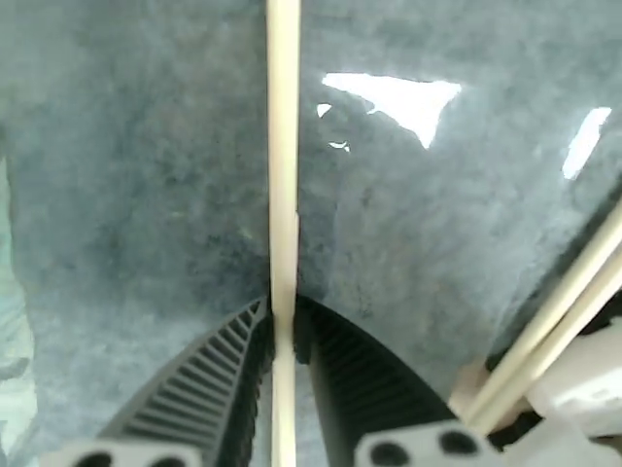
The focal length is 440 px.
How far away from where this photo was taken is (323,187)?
0.344 feet

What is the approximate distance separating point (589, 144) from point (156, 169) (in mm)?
102

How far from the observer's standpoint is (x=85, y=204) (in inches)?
3.71

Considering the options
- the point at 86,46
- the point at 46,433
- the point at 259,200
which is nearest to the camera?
the point at 86,46

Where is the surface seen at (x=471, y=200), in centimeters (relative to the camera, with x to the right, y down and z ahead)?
(4.1, -0.8, 11.2)

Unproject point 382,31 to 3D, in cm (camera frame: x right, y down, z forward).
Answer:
(1.4, -4.0, 8.7)

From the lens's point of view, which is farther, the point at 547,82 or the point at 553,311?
the point at 553,311

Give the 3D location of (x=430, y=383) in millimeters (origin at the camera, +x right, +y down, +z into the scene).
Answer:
(39, 49, 144)

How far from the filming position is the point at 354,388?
9.3 cm

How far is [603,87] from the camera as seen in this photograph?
0.330ft

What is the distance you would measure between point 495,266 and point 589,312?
0.107 feet

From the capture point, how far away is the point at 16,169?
88 mm

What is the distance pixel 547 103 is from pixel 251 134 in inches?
2.69

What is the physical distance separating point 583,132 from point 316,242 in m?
0.070

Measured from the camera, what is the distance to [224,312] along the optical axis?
11.5cm

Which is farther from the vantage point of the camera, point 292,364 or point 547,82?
point 292,364

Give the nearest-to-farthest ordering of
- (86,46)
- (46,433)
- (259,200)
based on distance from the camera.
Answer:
1. (86,46)
2. (259,200)
3. (46,433)

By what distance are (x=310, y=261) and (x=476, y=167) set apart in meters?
0.047

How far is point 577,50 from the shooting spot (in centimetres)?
9.5

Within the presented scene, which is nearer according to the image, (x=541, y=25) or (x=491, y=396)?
(x=541, y=25)

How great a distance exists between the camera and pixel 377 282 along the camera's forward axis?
0.395 feet

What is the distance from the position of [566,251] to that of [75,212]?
0.415ft

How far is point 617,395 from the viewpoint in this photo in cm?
13.4
